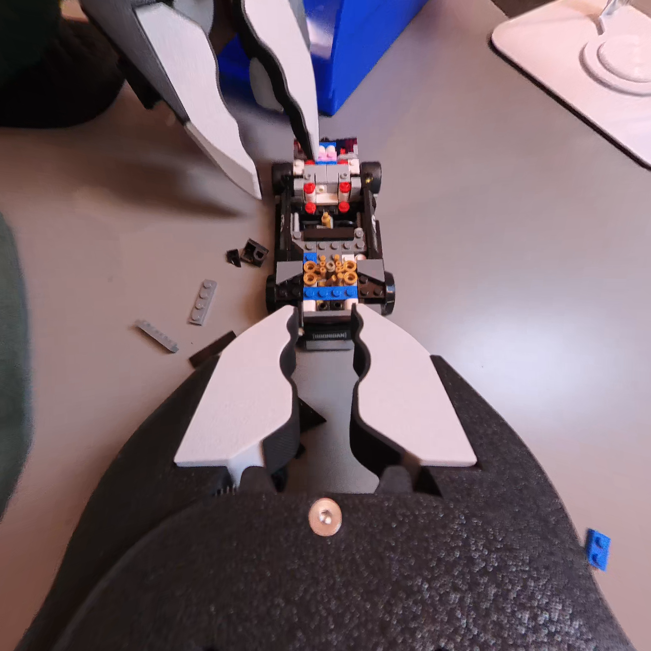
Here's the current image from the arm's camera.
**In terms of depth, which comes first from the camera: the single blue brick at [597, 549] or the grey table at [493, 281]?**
single blue brick

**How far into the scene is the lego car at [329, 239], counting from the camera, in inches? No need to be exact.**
7

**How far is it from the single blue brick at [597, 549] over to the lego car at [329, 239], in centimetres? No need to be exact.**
22

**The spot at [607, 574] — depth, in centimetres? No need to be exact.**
14

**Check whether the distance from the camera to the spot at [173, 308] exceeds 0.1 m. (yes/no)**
Yes.

